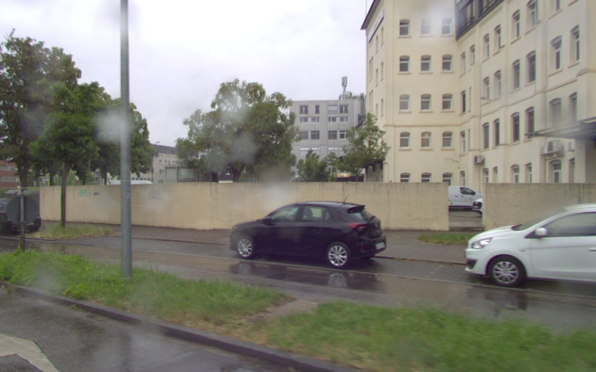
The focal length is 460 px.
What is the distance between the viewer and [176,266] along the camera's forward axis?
18984 mm

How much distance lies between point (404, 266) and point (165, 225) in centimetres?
1190

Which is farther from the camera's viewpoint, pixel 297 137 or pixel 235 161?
pixel 297 137

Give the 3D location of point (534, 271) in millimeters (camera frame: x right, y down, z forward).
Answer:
(4070, 1448, 8665)

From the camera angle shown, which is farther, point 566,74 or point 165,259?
point 566,74

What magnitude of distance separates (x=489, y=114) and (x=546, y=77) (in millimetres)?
8310

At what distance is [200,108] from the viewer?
69.0ft

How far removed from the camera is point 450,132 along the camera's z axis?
47321 millimetres

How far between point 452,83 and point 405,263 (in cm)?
3986

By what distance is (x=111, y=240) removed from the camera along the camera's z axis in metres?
15.4

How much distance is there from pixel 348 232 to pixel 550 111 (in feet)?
87.8

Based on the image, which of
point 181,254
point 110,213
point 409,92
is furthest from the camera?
point 409,92

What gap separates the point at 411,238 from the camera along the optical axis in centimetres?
1558

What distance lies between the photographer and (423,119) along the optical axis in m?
47.1

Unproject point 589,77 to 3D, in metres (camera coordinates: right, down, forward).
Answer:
(15.56, -5.67, 27.22)

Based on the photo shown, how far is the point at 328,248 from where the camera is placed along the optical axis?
421 inches

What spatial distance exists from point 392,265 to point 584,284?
3.46 meters

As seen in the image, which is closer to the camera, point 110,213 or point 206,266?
point 206,266

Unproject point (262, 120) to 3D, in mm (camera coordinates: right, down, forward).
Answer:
(-1551, -2717, 19535)

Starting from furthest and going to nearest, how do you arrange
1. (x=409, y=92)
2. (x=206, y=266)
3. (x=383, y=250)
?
(x=409, y=92)
(x=206, y=266)
(x=383, y=250)

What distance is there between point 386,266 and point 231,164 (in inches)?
441

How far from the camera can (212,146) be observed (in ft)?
65.7

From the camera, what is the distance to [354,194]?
1852 centimetres
